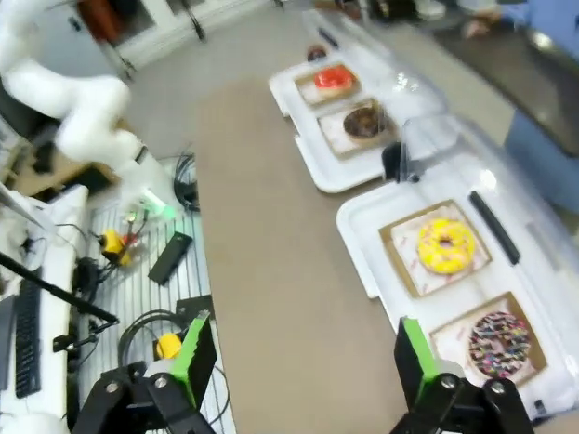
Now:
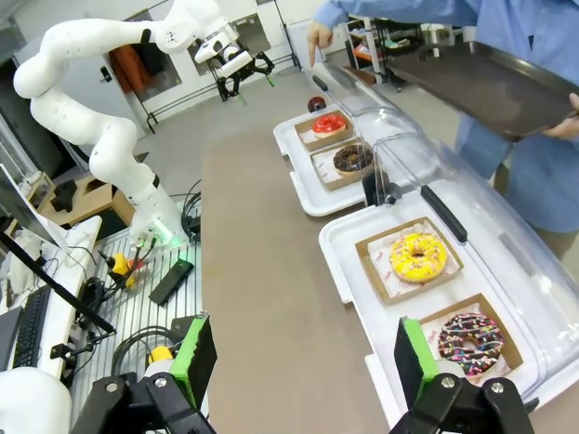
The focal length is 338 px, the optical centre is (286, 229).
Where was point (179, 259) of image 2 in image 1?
[176, 232]
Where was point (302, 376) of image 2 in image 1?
[329, 376]
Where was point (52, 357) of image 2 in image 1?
[55, 350]
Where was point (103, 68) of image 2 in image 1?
[73, 19]
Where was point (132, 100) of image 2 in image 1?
[105, 48]
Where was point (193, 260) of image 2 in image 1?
[191, 233]
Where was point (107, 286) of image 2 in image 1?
[101, 266]
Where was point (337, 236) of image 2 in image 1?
[357, 217]
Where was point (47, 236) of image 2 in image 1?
[31, 219]
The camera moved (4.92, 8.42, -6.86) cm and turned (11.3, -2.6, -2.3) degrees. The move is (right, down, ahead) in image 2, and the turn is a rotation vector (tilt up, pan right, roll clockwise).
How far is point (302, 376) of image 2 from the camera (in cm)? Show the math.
In image 1: (329, 376)
Lens distortion: too large to triangulate
Estimated depth ≈ 47.6 cm
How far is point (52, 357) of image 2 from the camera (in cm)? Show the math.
In image 1: (55, 350)
Lens distortion: too large to triangulate
Estimated depth ≈ 74.4 cm
